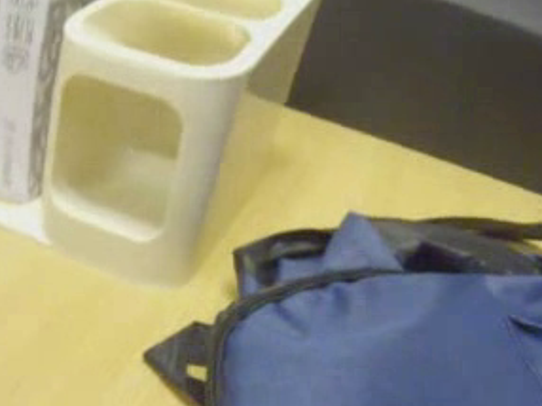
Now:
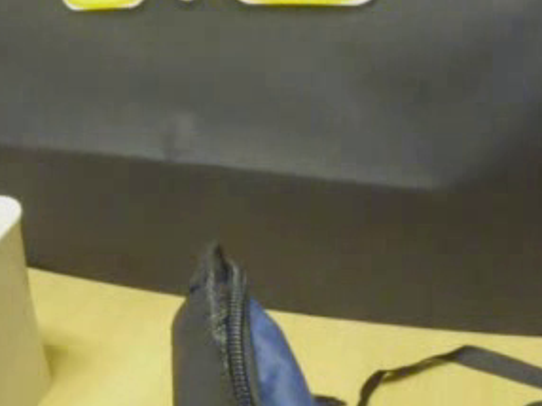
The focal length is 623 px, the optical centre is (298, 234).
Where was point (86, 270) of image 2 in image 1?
hidden
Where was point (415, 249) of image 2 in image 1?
out of view
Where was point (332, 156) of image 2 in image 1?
out of view
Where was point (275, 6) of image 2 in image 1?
out of view
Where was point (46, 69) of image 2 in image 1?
out of view
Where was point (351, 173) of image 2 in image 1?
out of view
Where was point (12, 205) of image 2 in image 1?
out of view
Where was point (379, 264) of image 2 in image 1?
out of view
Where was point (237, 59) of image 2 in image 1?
out of view
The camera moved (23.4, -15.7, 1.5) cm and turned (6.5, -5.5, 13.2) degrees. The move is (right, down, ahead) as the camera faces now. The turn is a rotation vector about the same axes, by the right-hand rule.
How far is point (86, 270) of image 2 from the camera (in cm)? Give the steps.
Match in image 1: hidden, so can't triangulate
Depth by eye ~ 71.4 cm
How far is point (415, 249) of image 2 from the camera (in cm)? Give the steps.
Match in image 1: out of view, so can't triangulate
Depth by eye ~ 57.2 cm
